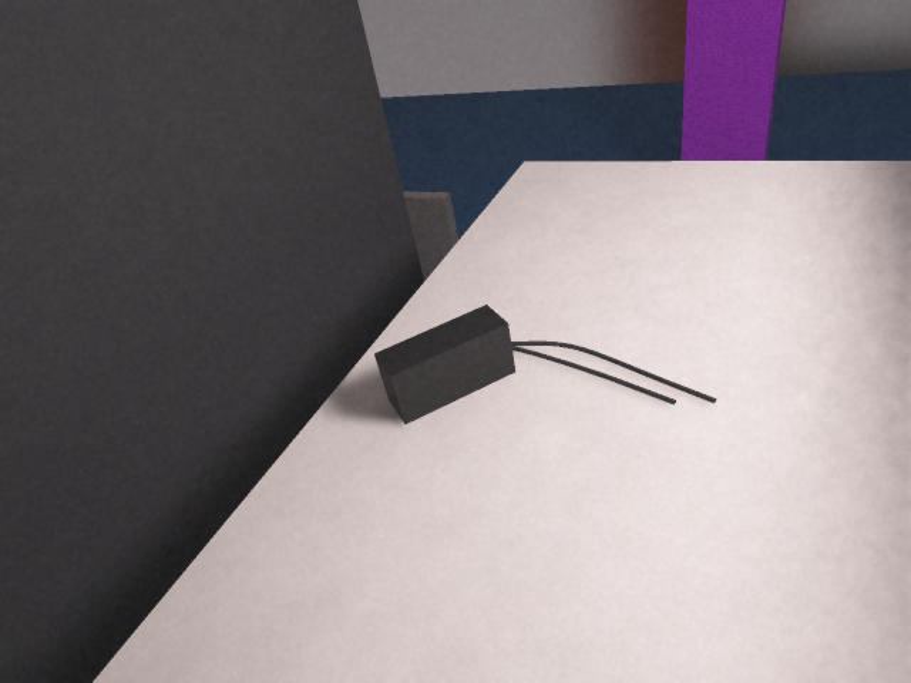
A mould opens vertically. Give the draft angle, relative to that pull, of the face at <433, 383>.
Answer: roughly 0°
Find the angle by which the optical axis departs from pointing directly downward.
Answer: roughly 54°
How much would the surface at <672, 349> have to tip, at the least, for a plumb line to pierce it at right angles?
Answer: roughly 0°
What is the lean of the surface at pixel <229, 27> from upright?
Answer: roughly 0°
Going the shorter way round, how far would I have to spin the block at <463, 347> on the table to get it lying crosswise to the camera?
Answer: roughly 27°
